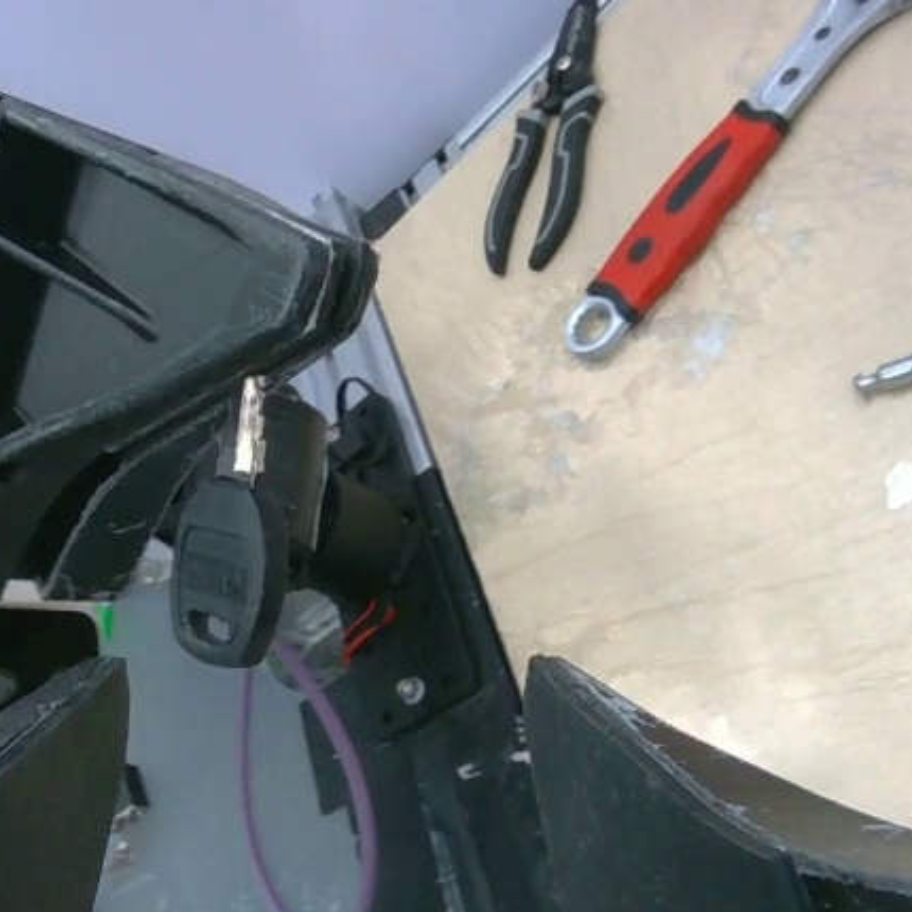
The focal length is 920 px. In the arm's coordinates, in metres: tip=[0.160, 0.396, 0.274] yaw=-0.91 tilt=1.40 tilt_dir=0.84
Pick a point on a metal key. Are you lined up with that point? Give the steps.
Metal key: pixel (232, 546)
Going straight down, the gripper lands at: (321, 684)
Error right in the image ~ 0.002 m
Error up in the image ~ 0.016 m
Image right, in the arm's axes = (cos(yaw), sin(yaw)) = (cos(-0.91), sin(-0.91)) = (0.614, -0.790)
Image up, in the arm's axes = (-sin(yaw), cos(yaw)) = (0.790, 0.614)
Move = error right * image right + error up * image up = 0.002 * (0.614, -0.790) + 0.016 * (0.790, 0.614) = (0.014, 0.008) m
Goal = tip + move = (0.160, 0.396) + (0.014, 0.008) = (0.174, 0.404) m
Length of the move = sqrt(0.014**2 + 0.008**2) = 0.016 m
Lined up (within 0.02 m)? 0.016 < 0.02, so yes
